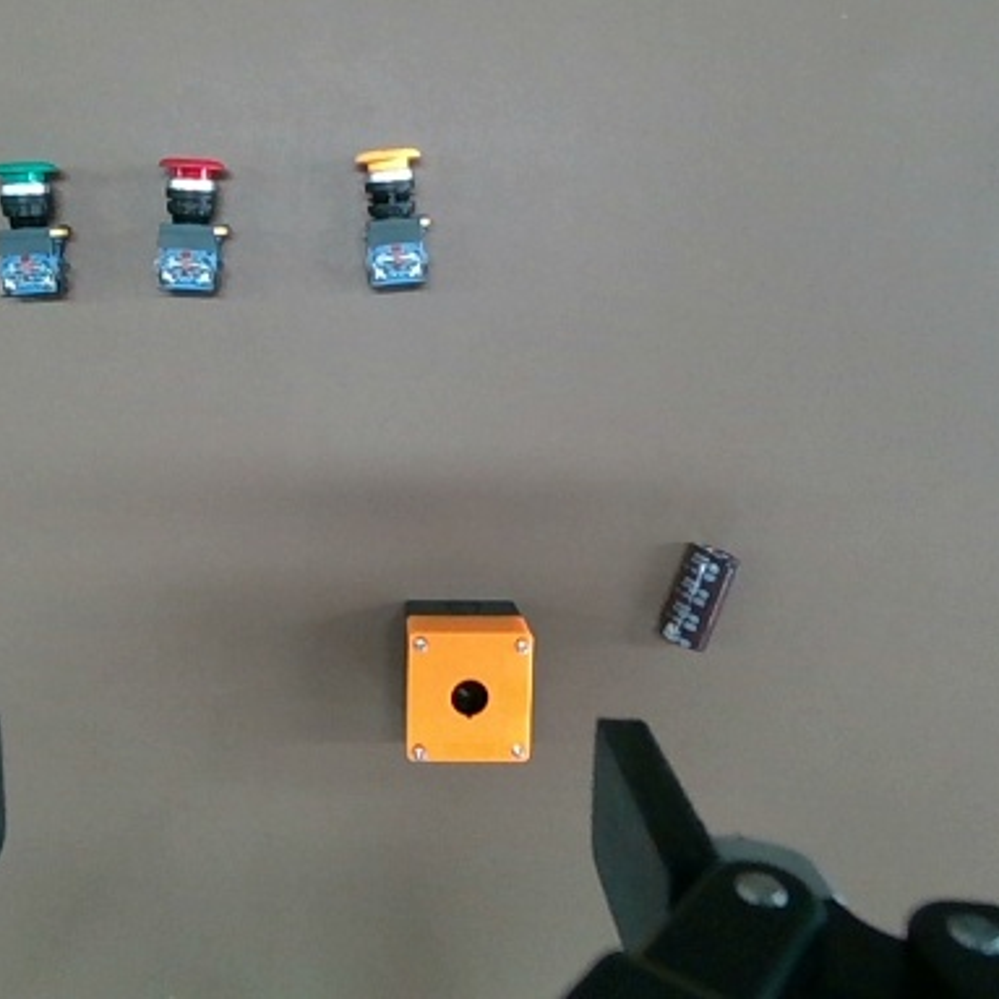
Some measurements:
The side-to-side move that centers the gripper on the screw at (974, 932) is 2.6 inches to the right.
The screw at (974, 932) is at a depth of 3.7 inches.
